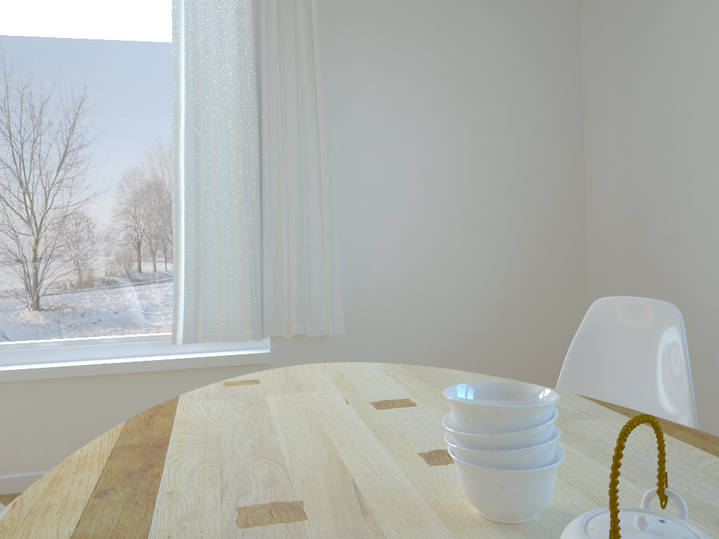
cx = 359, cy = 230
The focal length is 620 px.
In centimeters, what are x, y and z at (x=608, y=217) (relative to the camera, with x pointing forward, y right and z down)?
(315, 126, -7)

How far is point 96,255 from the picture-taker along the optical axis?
2.87 meters

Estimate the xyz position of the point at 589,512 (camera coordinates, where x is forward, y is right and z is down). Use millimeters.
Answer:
(583, 216, 265)

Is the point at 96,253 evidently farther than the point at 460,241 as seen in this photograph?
No

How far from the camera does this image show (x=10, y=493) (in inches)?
106

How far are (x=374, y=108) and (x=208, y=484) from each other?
238 centimetres

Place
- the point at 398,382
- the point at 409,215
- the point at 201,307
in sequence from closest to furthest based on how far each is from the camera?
the point at 398,382 < the point at 201,307 < the point at 409,215

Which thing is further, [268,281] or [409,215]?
[409,215]

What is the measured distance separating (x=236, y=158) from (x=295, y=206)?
35 cm

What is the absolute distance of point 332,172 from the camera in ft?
9.72

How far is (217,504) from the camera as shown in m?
0.87

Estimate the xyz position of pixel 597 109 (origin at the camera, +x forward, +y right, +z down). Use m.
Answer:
(3.22, 1.23, -0.62)

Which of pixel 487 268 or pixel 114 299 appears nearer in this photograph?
pixel 114 299

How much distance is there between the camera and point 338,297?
2952 millimetres

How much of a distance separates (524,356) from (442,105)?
4.51 ft

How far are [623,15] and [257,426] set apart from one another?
8.91ft

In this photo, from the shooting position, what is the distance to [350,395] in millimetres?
1426

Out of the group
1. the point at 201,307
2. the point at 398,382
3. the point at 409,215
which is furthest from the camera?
the point at 409,215

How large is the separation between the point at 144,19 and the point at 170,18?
0.11 meters

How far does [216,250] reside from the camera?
2804 mm

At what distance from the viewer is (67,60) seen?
2.85m

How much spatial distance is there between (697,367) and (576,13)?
1.90 metres

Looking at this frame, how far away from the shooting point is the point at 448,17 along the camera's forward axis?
3.17 m
